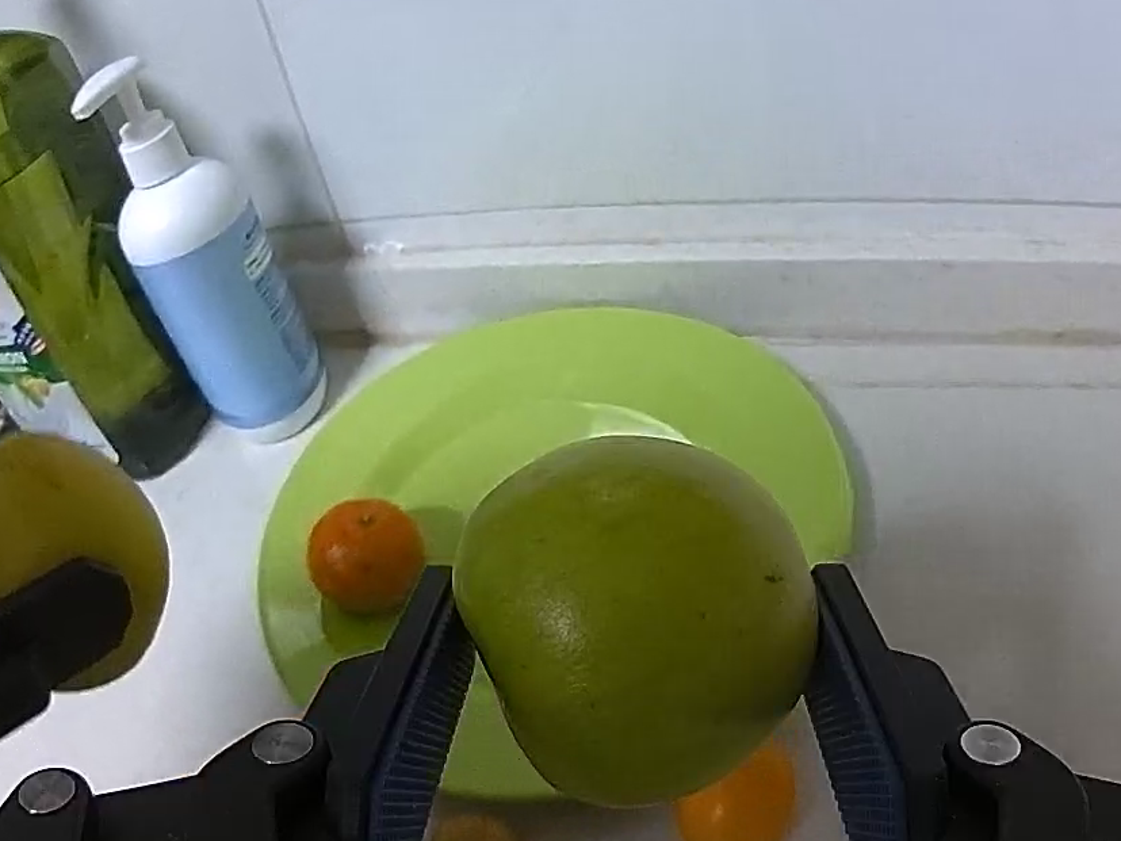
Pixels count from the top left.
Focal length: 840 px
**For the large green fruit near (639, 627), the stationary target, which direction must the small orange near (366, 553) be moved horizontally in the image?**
right

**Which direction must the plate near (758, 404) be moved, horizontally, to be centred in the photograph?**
left

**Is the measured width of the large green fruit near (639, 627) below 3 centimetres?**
nope

